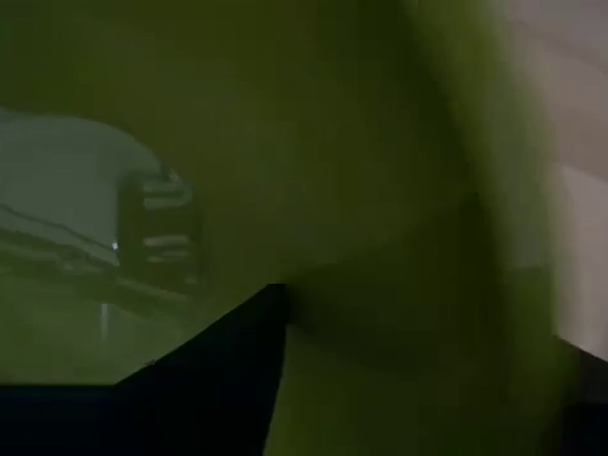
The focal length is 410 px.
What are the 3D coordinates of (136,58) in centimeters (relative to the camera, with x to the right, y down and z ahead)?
(-4.3, -4.4, 10.7)

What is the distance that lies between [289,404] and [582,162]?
124 millimetres

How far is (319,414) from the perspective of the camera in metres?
0.10

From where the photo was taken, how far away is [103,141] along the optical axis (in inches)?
4.84

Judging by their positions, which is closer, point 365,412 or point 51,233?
point 365,412

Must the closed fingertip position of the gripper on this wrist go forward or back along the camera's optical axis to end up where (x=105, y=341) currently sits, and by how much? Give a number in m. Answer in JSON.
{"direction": "forward", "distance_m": 0.030}

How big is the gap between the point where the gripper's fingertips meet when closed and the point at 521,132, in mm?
80

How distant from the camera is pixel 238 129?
4.10 inches

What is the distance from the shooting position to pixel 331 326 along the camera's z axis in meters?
0.10

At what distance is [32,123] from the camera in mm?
122

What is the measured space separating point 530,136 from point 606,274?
62mm

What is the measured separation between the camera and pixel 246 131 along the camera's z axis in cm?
10.3

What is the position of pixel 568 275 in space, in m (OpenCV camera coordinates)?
(0.097, 0.017, 0.147)

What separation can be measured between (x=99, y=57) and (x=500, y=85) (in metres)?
0.12

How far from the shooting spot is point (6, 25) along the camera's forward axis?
0.362 feet

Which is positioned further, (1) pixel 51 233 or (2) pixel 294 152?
(1) pixel 51 233

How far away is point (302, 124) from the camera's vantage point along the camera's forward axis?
3.77 inches

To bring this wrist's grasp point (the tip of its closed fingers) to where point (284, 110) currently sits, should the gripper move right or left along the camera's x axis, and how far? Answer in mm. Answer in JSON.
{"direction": "left", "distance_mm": 19}

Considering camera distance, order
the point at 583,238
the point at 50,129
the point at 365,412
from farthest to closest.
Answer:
the point at 583,238
the point at 50,129
the point at 365,412

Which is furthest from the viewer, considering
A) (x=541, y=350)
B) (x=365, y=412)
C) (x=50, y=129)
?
(x=50, y=129)

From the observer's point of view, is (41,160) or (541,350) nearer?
(541,350)

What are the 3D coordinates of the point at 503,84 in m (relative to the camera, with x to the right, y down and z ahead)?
(0.064, -0.046, 0.128)

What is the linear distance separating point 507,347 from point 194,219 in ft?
0.30

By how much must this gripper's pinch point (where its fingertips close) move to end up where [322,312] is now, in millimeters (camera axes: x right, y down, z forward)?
(-10, 2, -6)

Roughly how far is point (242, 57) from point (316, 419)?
92mm

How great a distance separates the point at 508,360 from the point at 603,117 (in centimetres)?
10.7

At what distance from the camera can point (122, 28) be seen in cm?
10.5
